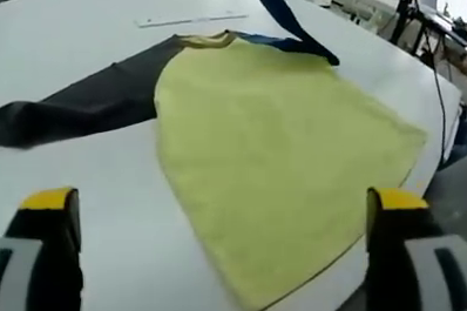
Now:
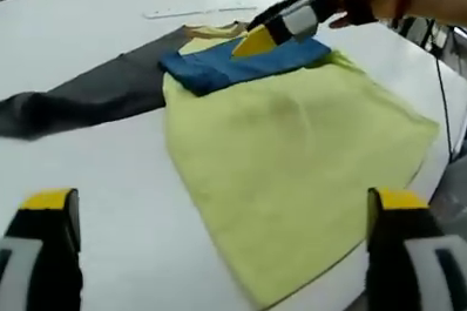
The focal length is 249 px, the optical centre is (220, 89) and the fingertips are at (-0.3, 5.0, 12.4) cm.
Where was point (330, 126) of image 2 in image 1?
[318, 135]
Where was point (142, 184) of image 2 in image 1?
[135, 193]
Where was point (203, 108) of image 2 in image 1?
[194, 118]
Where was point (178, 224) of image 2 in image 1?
[170, 232]
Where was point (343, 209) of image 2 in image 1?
[330, 216]
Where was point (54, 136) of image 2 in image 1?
[48, 146]
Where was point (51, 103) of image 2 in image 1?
[44, 113]
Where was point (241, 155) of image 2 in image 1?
[230, 164]
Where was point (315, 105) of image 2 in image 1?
[303, 115]
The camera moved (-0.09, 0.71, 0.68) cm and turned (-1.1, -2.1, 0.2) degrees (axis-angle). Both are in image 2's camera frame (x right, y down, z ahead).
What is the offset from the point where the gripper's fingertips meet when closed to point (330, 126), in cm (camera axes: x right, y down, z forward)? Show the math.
In image 1: (318, 135)
Lens distortion: small
Corrected for the turn = (318, 135) rotated by (1.1, 2.1, -0.2) degrees = (329, 130)
Disparity in y = 130 − 126 = 4 px, too small to triangulate
Depth ≈ 28.3 cm
Right of the camera ≈ 13.5 cm
Down from the camera ≈ 4.6 cm
Offset = (right, down, depth) − fingertips = (13.5, 4.6, 28.3) − (-0.3, 5.0, 12.4) = (13.8, -0.4, 15.9) cm
Between the fingers? no
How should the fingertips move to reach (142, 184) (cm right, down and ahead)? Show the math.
In image 1: (135, 193)
Lens distortion: too large to triangulate
Depth ≈ 20.1 cm
Right of the camera ≈ -6.9 cm
Down from the camera ≈ 8.5 cm
Offset = (right, down, depth) − fingertips = (-6.9, 8.5, 20.1) − (-0.3, 5.0, 12.4) = (-6.6, 3.5, 7.7) cm
Between the fingers? no
